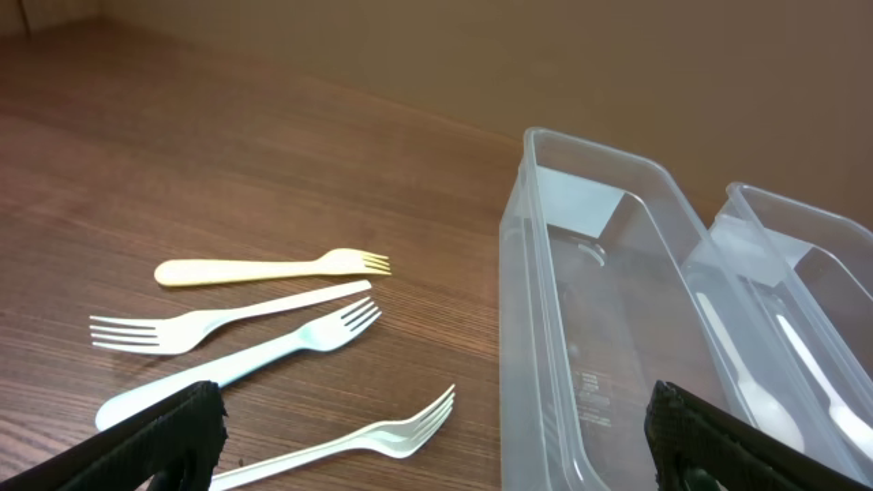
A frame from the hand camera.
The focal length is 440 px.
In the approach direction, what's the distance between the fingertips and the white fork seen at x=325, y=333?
6.3 inches.
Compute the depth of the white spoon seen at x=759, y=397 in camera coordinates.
10.1 inches.
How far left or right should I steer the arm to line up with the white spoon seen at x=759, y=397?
Right 7.5 inches.
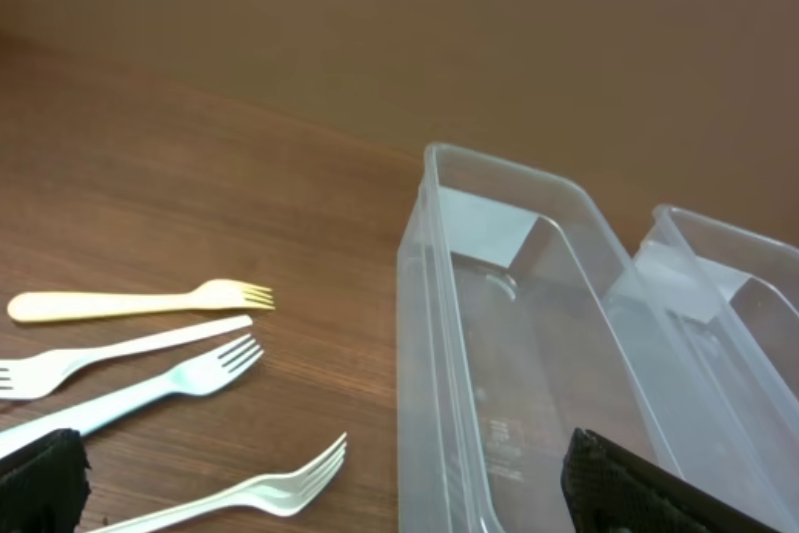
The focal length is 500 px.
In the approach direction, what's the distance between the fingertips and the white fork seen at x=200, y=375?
6.3 inches.
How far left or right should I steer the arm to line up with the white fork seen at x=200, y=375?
Left 2.8 inches.
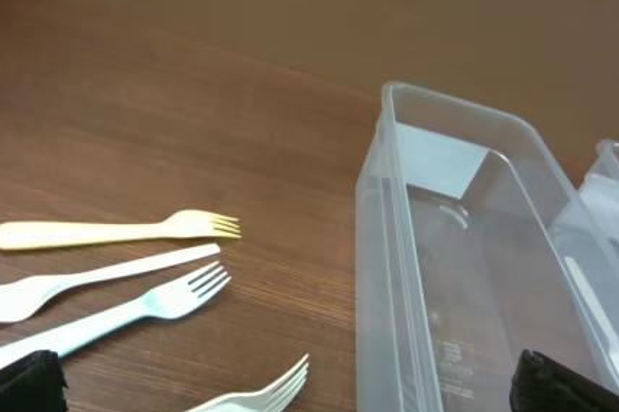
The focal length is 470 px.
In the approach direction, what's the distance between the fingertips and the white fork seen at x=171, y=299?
6.3 inches.
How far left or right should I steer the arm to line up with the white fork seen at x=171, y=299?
Left 2.8 inches.
